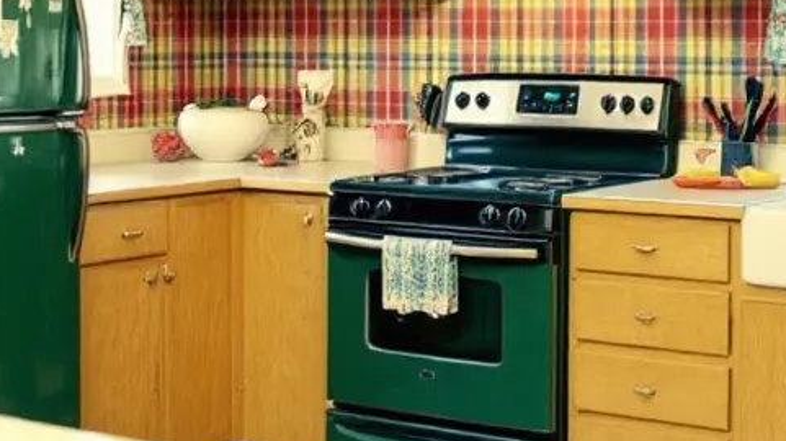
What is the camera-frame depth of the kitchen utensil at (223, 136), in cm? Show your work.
Edges: (176, 127), (270, 131)
Actual span parallel to the image plane ~ 30.3 cm
Span in pixels = sqrt((270 - 176)**2 + (131 - 127)**2) = 94 px
Focal length ~ 1770 px
Distance = focal length * actual span / span in pixels = 1770 * 30.3 / 94 = 570.5 cm
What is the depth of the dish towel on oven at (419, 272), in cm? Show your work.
Edges: (419, 237), (419, 314)
Actual span parallel to the image plane ~ 20.3 cm
Span in pixels = 314 - 237 = 77 px
Distance = focal length * actual span / span in pixels = 1770 * 20.3 / 77 = 466.6 cm
